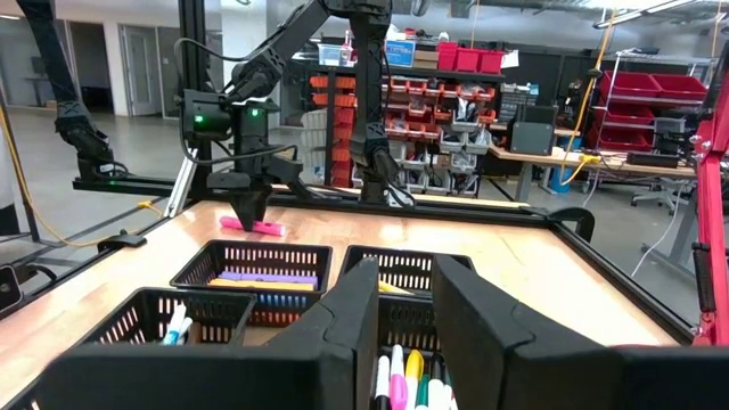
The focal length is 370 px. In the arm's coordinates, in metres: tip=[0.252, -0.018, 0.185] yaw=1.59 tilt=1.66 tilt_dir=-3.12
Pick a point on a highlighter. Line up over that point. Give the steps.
Highlighter: pixel (414, 369)
Going straight down, the gripper lands: below the image
Error right in the image ≈ 0.045 m
Error up in the image ≈ 0.174 m
Image right, in the arm's axes = (cos(yaw), sin(yaw)) = (cos(1.59), sin(1.59)) = (-0.019, 1.000)
Image up, in the arm's axes = (-sin(yaw), cos(yaw)) = (-1.000, -0.019)
Move = error right · image right + error up · image up = 0.045 · (-0.019, 1.000) + 0.174 · (-1.000, -0.019) = (-0.175, 0.042) m
Target = tip + move = (0.252, -0.018) + (-0.175, 0.042) = (0.077, 0.024) m
Length of the move = √((-0.175)² + 0.042²) = 0.180 m
Lined up already (within 0.02 m)? 0.180 ≥ 0.02, so no
